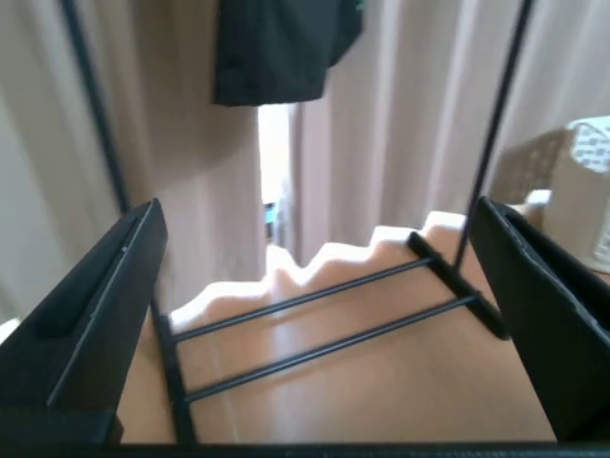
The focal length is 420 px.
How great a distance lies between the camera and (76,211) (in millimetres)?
870

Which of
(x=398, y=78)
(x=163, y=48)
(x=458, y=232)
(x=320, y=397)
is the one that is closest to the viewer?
(x=163, y=48)

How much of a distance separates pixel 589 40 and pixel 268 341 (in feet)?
3.69

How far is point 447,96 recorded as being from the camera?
1.02 metres

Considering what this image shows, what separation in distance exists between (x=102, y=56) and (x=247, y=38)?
1.326 ft

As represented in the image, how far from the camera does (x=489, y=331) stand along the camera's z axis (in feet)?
3.27

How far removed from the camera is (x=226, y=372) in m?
0.90

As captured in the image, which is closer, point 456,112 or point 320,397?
point 320,397

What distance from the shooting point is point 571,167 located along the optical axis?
1093 millimetres

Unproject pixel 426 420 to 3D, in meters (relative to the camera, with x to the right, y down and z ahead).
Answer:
(0.236, 0.373, 0.816)

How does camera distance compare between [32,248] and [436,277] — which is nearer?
[32,248]

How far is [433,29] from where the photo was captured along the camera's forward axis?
0.93m

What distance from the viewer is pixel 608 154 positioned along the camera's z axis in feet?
3.61

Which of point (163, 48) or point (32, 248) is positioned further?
point (32, 248)

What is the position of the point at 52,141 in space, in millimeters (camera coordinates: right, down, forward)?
(-477, -165, 764)

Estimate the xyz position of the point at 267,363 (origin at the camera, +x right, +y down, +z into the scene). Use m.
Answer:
(-0.085, 0.298, 0.925)

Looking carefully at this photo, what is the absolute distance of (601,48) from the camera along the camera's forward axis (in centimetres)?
113.9

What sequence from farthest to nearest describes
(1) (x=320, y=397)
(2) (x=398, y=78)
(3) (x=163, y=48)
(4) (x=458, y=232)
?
1. (4) (x=458, y=232)
2. (2) (x=398, y=78)
3. (1) (x=320, y=397)
4. (3) (x=163, y=48)

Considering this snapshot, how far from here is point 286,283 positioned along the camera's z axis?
3.714ft

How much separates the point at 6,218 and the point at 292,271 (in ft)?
2.22

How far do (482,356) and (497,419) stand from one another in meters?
0.15

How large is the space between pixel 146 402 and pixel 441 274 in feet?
2.61

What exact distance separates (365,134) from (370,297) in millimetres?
415
